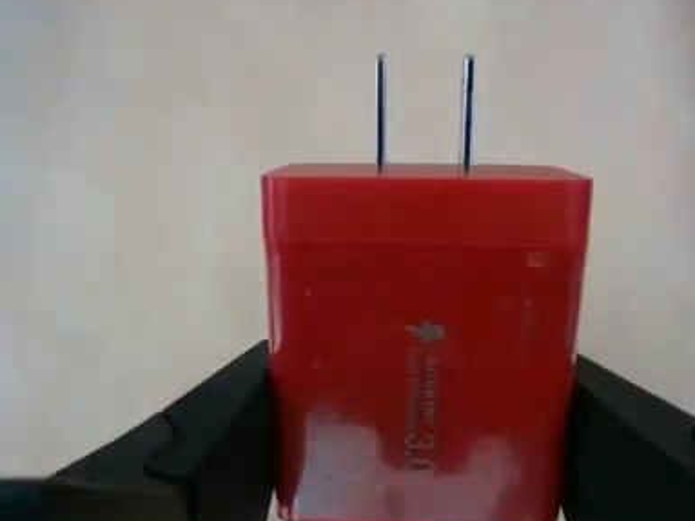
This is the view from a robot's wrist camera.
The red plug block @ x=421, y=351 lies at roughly 8.2 cm from the camera.
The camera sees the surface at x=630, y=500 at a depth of 7.2 cm.
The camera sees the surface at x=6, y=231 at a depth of 23.8 cm.
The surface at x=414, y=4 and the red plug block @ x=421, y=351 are 15.0 cm apart.
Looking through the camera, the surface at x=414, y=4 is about 19.5 cm away.
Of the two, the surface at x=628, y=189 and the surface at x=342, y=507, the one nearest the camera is the surface at x=342, y=507.
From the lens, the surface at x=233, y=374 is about 8.9 cm away.
